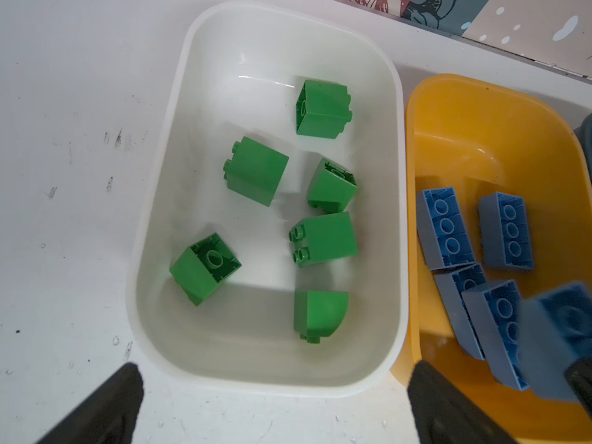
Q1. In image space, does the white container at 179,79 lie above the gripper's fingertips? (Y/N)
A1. Y

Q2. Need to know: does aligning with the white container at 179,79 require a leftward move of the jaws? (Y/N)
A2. Y

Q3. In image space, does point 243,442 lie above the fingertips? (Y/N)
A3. N

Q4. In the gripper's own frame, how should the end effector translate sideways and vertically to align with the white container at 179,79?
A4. left by 2.3 inches; up by 3.1 inches

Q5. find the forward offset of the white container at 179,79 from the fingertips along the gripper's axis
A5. 5.5 inches

